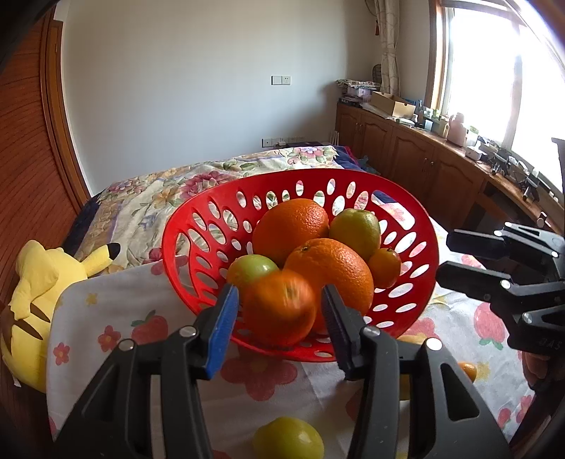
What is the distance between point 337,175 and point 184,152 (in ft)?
6.01

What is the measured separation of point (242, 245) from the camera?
9.87 inches

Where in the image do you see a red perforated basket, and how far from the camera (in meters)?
(293, 176), 0.277 meters

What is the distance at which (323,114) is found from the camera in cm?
186.6

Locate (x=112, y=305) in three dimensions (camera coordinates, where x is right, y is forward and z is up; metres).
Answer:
(-0.215, 0.204, -0.090)

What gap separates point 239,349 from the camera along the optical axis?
0.19 m

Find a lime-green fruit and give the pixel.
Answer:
(288, 440)

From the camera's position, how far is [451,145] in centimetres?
98.6

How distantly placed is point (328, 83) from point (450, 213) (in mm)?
1548

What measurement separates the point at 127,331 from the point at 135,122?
6.199 ft

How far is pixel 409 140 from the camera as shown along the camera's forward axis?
1.20m

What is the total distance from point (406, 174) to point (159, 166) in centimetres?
205.3

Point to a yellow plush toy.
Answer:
(35, 293)

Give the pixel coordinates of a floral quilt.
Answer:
(212, 176)

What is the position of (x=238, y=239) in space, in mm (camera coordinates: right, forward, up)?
(-49, 250, -6)

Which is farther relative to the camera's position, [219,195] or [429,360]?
[219,195]

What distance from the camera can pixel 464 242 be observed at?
0.12m

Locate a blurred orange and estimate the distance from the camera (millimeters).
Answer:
(278, 311), 124 millimeters

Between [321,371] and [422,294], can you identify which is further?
[321,371]

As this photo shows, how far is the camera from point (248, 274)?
0.571 feet

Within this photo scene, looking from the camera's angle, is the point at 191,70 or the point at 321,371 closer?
the point at 321,371

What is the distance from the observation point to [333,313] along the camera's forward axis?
9.1 centimetres
